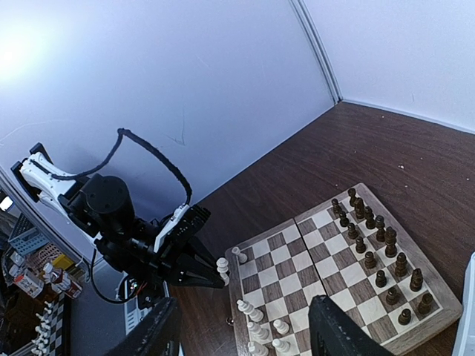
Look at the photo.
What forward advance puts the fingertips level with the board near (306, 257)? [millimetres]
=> 222 mm
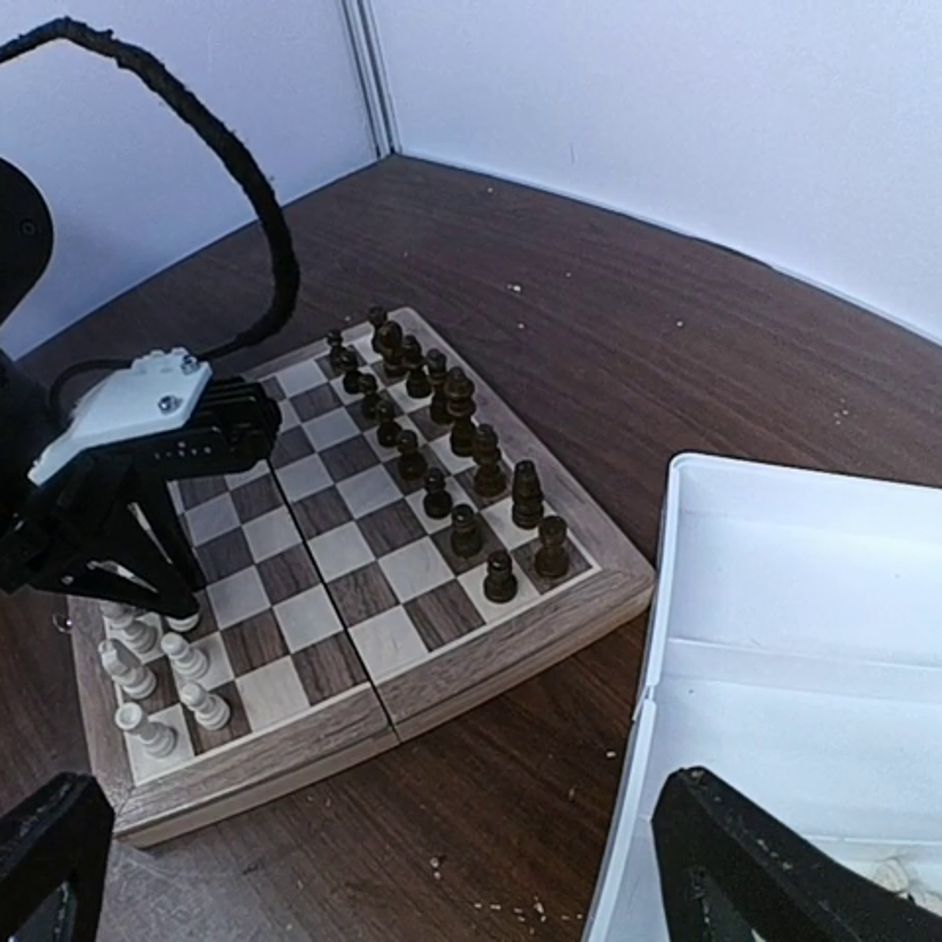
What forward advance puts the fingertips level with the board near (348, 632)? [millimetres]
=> 189 mm
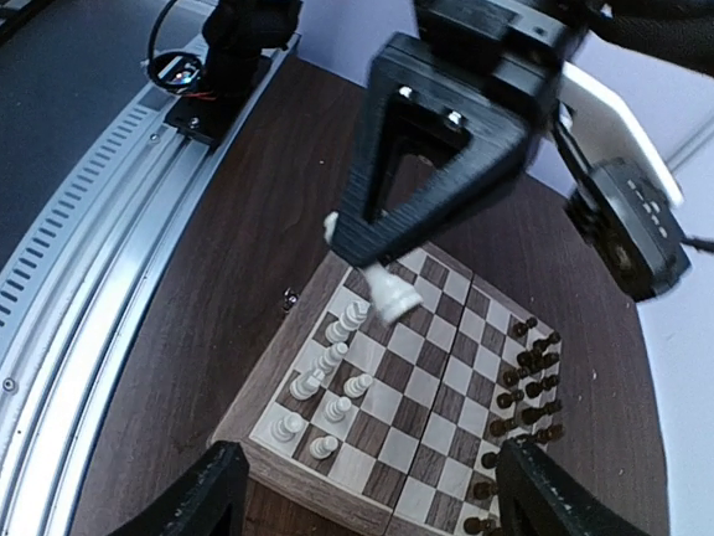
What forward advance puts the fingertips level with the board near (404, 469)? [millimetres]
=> 134 mm
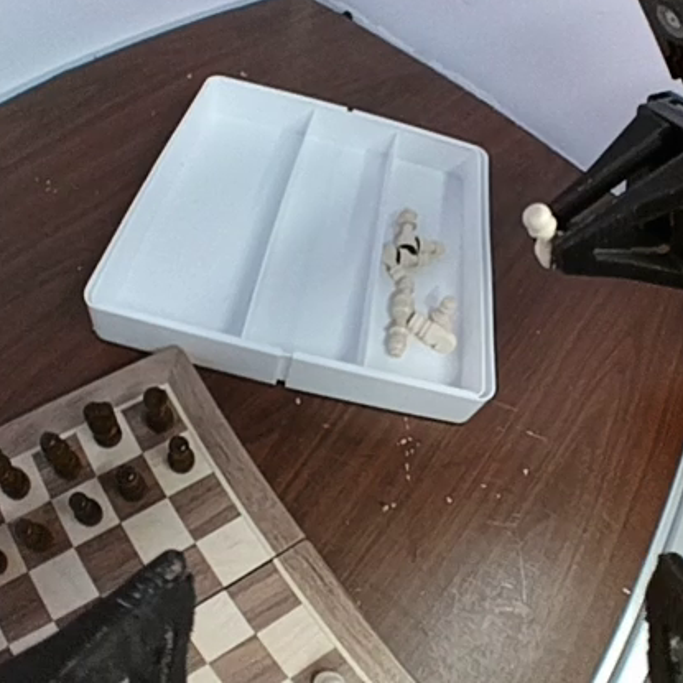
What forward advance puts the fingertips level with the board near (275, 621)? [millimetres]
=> 98 mm
